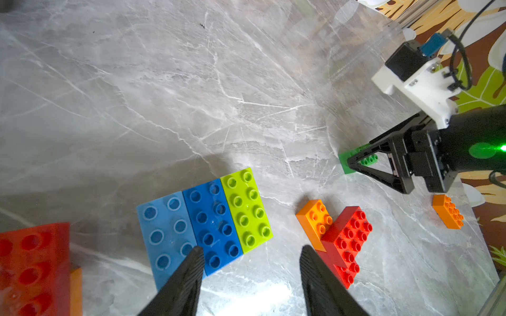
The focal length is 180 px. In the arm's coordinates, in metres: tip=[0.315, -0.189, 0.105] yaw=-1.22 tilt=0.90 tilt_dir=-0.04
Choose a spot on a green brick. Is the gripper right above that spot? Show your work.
Green brick: at (252, 224)
Going straight down, the gripper lands at: (222, 245)
Offset right in the picture: about 0.026 m
Offset up in the picture: about 0.014 m
Picture right, in the arm's axes = (cos(yaw), sin(yaw)) = (cos(-1.22), sin(-1.22)) = (0.344, -0.939)
Picture up, in the arm's axes = (-sin(yaw), cos(yaw)) = (0.939, 0.344)
Move = offset right * picture right + offset up * picture up = 0.026 * (0.344, -0.939) + 0.014 * (0.939, 0.344) = (0.022, -0.020) m
Target = tip + move = (0.315, -0.189) + (0.022, -0.020) = (0.337, -0.209) m
Distance to move = sqrt(0.022^2 + (-0.020)^2) = 0.030 m
Lined up (within 0.02 m)? 0.030 >= 0.02, so no
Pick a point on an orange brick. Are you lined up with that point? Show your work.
Orange brick: at (315, 220)
Going straight down, the gripper lands at: (222, 245)
Offset right in the picture: about 0.119 m
Offset up in the picture: about 0.018 m
Picture right, in the arm's axes = (cos(yaw), sin(yaw)) = (cos(-1.22), sin(-1.22)) = (0.344, -0.939)
Picture up, in the arm's axes = (-sin(yaw), cos(yaw)) = (0.939, 0.344)
Move = offset right * picture right + offset up * picture up = 0.119 * (0.344, -0.939) + 0.018 * (0.939, 0.344) = (0.058, -0.106) m
Target = tip + move = (0.315, -0.189) + (0.058, -0.106) = (0.373, -0.295) m
Distance to move = sqrt(0.058^2 + (-0.106)^2) = 0.121 m
Lined up (within 0.02 m)? 0.121 >= 0.02, so no
